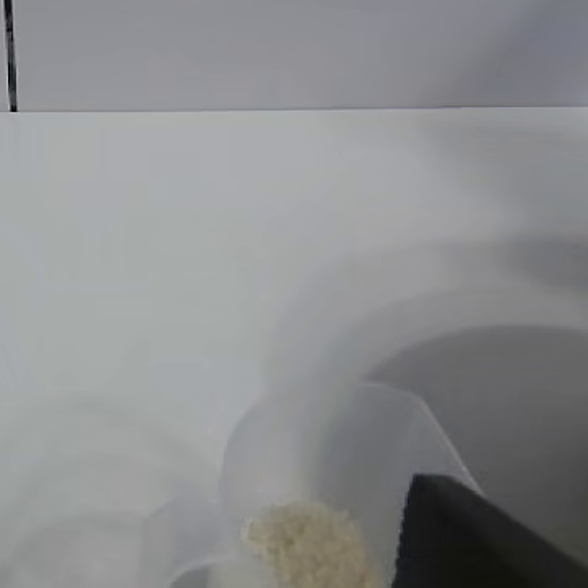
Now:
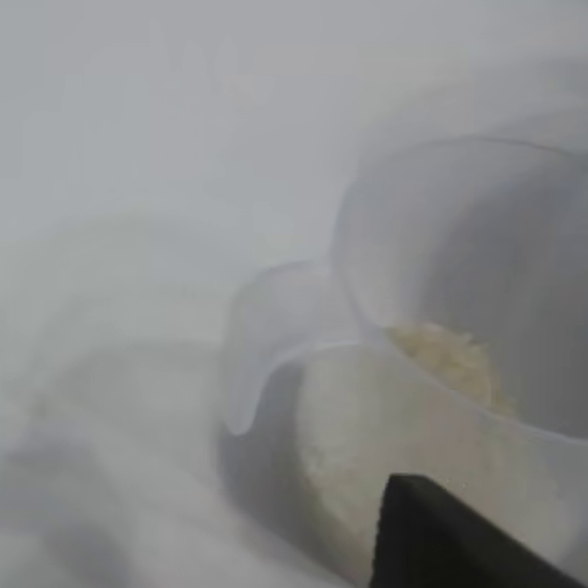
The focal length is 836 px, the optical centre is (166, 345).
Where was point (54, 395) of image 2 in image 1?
[9, 564]
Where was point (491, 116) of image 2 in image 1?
[381, 298]
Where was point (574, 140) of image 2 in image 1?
[449, 320]
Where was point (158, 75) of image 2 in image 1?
[102, 264]
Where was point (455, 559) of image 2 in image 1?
on the gripper
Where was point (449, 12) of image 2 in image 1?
[349, 202]
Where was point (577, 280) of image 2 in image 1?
[432, 463]
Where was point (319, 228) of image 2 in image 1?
[235, 404]
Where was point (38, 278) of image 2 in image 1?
out of view
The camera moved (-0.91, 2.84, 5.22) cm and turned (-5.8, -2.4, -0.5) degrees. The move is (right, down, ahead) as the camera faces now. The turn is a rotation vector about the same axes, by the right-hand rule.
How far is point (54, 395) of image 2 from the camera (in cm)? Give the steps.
Match in image 1: (9, 564)
Lens distortion: small
Without the rotation = (9, 564) rotated by (5.8, 2.4, 0.5) degrees = (46, 473)
Shift in y = 473 - 395 = 78 px
Pixels from centre = 473 - 345 = 128 px
Depth = (focal length · move down - pixels from centre · move ahead) / shift = (836 · 2.84 - 128 · 5.22) / 78 = (2374.24 - 668.16) / 78 = 1706.08 / 78 = 21.9 cm
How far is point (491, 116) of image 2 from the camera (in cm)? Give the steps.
Match in image 1: (381, 298)
Lens distortion: small
Without the rotation = (381, 298) rotated by (5.8, 2.4, 0.5) degrees = (422, 213)
Shift in y = 213 - 116 = 97 px
Pixels from centre = 213 - 345 = -132 px
Depth = (focal length · move down - pixels from centre · move ahead) / shift = (836 · 2.84 - (-132) · 5.22) / 97 = (2374.24 - (-689.04)) / 97 = 3063.28 / 97 = 31.6 cm
